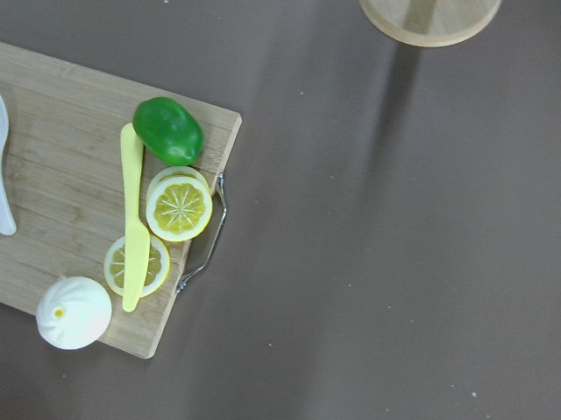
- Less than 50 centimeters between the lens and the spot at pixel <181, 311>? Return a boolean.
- true
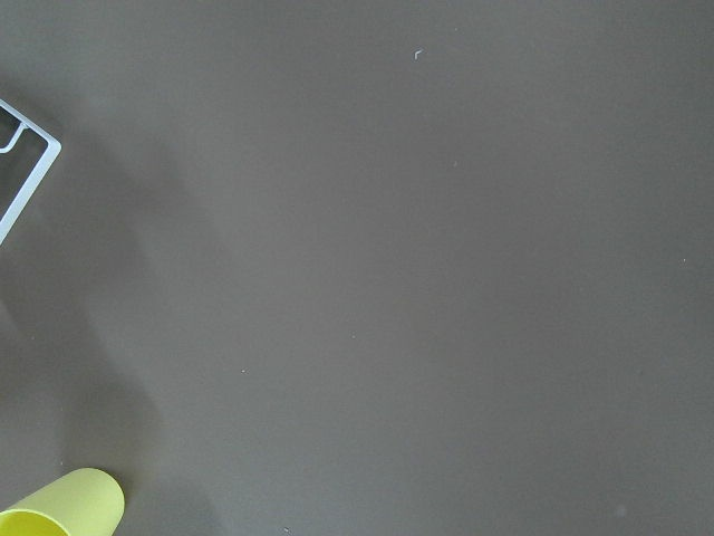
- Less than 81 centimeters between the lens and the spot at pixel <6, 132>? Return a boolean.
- true
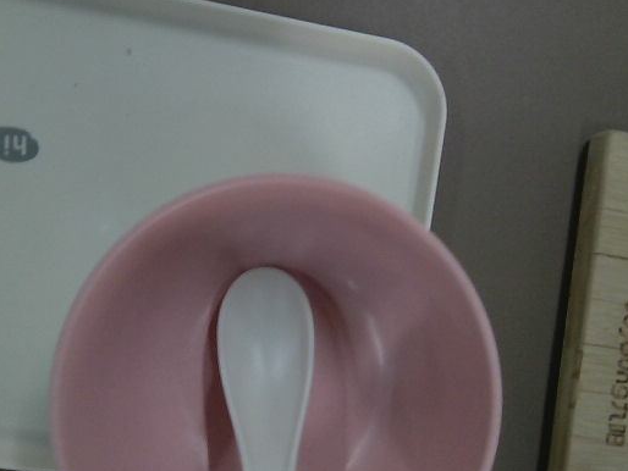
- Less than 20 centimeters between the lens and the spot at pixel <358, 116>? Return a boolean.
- false
